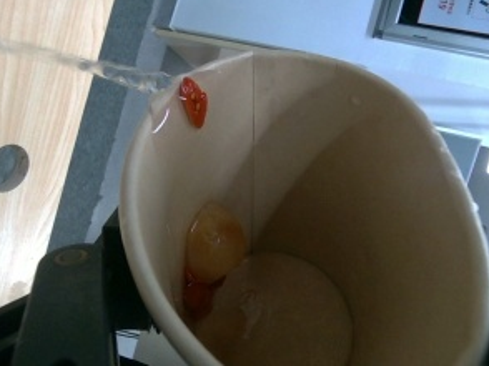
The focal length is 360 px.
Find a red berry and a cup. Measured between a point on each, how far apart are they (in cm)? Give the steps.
Red berry: at (193, 100), depth ≈ 9.4 cm
Cup: at (375, 183), depth ≈ 10.2 cm
Offset across the image ≈ 5.5 cm
Depth offset = 10.2 - 9.4 = 0.8 cm
Total distance = √(offset across the image² + depth offset²) = √(5.5² + 0.8²) = 5.6 cm
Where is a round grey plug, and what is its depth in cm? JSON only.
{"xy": [5, 167], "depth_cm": 35.7}
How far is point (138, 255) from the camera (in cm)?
6.4
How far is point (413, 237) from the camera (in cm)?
8.7
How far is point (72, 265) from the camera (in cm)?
6.7
